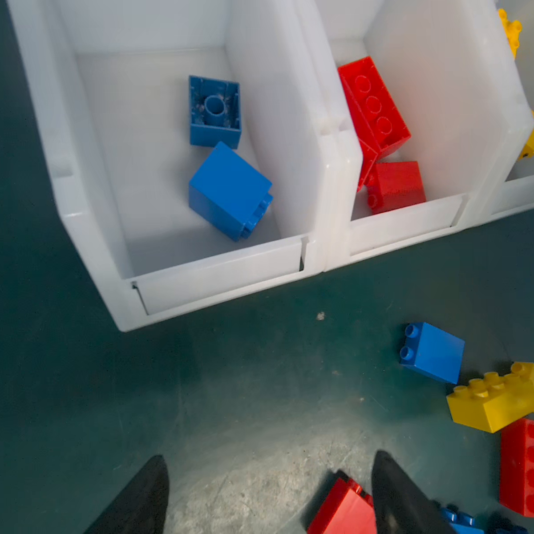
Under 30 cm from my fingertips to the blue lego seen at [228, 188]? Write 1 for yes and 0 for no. 1
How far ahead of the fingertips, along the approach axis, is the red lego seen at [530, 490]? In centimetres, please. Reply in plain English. About 6.9 cm, forward only.
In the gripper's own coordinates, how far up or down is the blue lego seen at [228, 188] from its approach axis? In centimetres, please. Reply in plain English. Shift 5.6 cm up.
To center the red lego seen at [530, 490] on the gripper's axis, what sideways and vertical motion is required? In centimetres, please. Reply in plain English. The gripper should go 19.5 cm right and 13.9 cm down.
